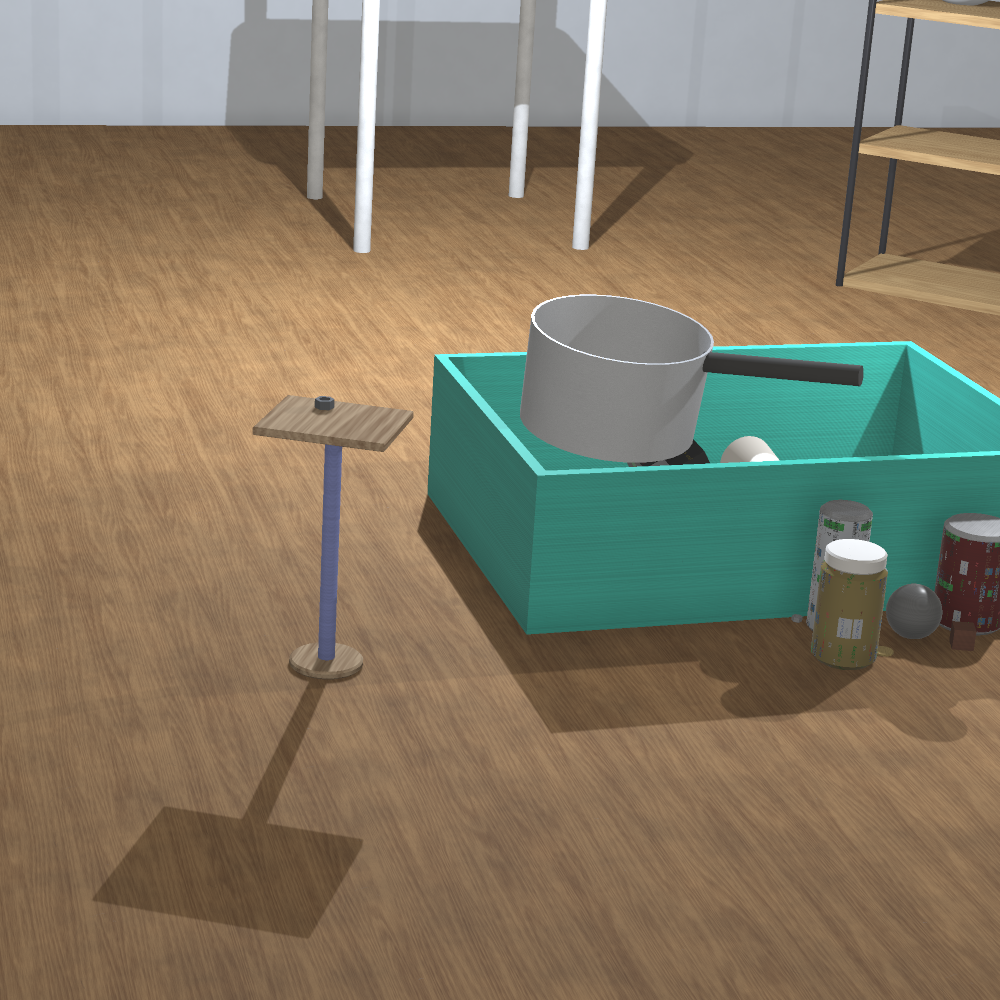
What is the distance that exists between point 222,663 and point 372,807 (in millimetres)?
309

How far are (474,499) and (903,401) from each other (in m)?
0.612

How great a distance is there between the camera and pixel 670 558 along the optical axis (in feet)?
7.194

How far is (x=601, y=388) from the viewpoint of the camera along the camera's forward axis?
2.280 metres

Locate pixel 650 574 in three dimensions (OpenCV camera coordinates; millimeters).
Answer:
(152, 75, 2193)

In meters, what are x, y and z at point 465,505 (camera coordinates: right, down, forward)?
(-0.038, 0.006, 2.376)

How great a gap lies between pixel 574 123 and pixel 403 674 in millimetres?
2801

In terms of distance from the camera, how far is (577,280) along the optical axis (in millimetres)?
3480

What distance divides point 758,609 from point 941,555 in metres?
0.197

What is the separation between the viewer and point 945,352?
3218 mm

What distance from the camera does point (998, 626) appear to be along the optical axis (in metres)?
2.247

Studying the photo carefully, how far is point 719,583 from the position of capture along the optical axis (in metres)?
2.220

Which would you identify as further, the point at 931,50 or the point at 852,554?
the point at 931,50

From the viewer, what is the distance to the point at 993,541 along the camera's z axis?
220.2 centimetres

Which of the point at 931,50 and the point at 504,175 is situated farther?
the point at 931,50

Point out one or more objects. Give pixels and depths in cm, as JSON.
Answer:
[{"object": "pot", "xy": [632, 393], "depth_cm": 228.0}, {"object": "jar", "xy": [849, 604], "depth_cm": 211.2}]

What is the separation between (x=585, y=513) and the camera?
2147 mm

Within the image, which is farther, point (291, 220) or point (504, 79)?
point (504, 79)
